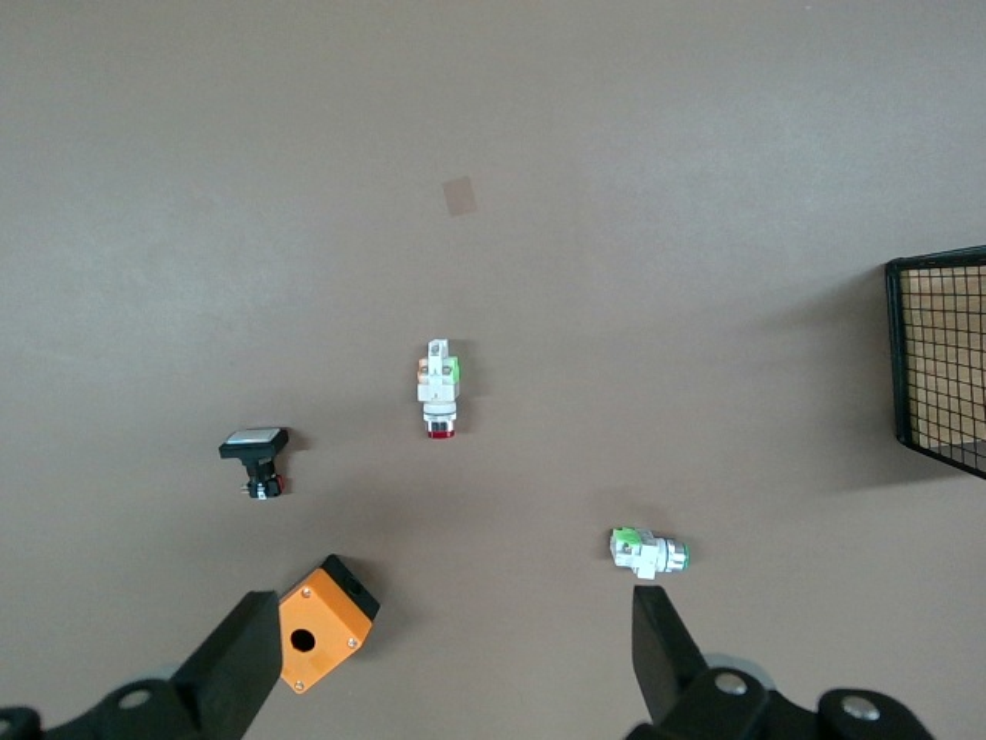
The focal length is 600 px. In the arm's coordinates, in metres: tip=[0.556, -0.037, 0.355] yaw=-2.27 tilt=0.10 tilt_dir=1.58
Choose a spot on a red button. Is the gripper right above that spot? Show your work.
Red button: at (436, 393)
Going straight down, the gripper lands at: (517, 383)
Offset right in the image ≈ -0.065 m
Offset up in the image ≈ -0.001 m
Image right, in the arm's axes = (cos(yaw), sin(yaw)) = (cos(-2.27), sin(-2.27)) = (-0.644, -0.765)
Image up, in the arm's axes = (-sin(yaw), cos(yaw)) = (0.765, -0.644)
Move = offset right · image right + offset up · image up = -0.065 · (-0.644, -0.765) + (-0.001) · (0.765, -0.644) = (0.041, 0.050) m
New position = tip + move = (0.556, -0.037) + (0.041, 0.050) = (0.597, 0.013) m
Length of the move = √(0.041² + 0.050²) = 0.065 m
Lined up (within 0.02 m)? 0.065 ≥ 0.02, so no
